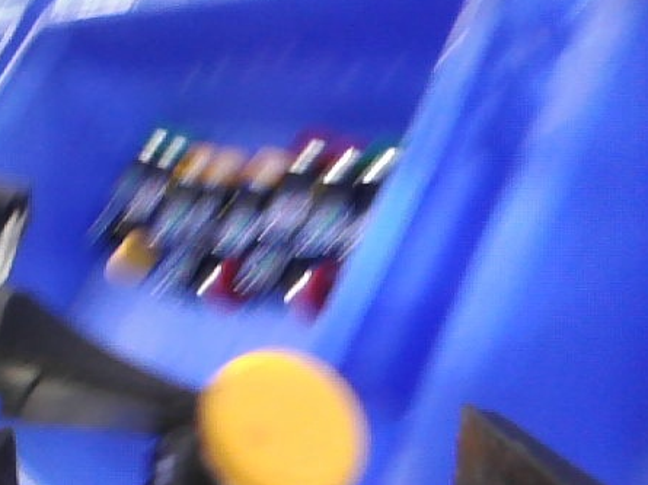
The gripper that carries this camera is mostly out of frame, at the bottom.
[INFO] the yellow button at (281, 423) approach depth from the gripper tips: 0.050 meters
[INFO] the yellow button at (281, 423) horizontal side vs hand: right
